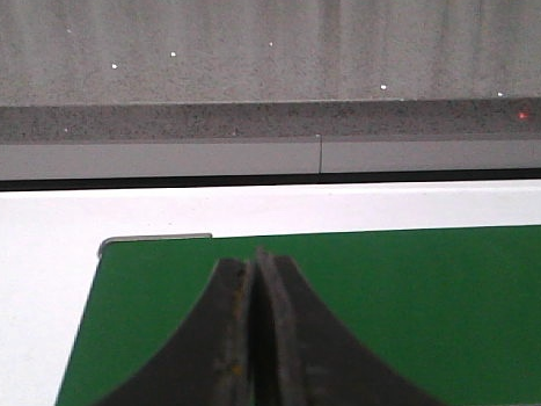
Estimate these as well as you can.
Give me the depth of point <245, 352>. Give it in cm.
8.7 centimeters

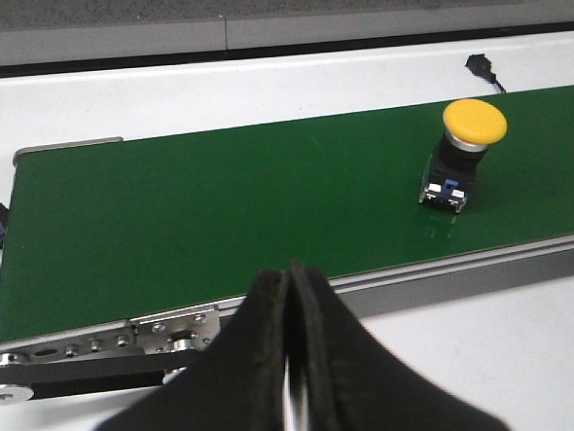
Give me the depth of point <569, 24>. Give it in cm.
61.9 centimeters

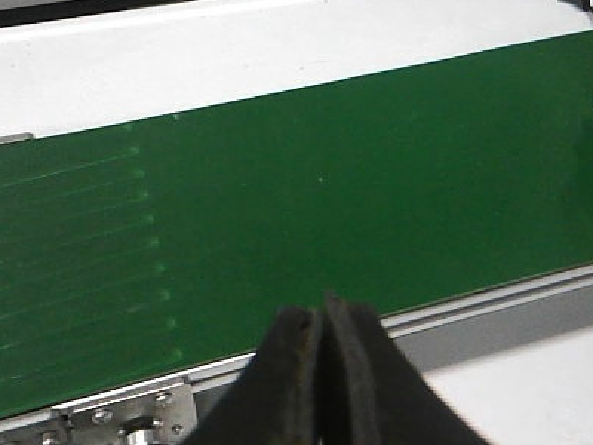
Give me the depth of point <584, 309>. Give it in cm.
36.7 centimeters

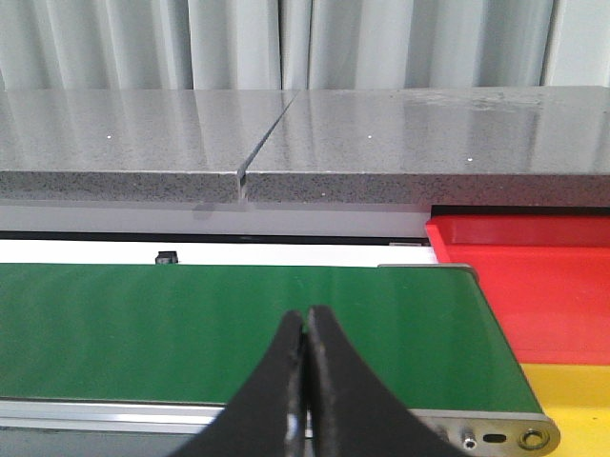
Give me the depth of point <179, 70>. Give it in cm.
116.7 centimeters

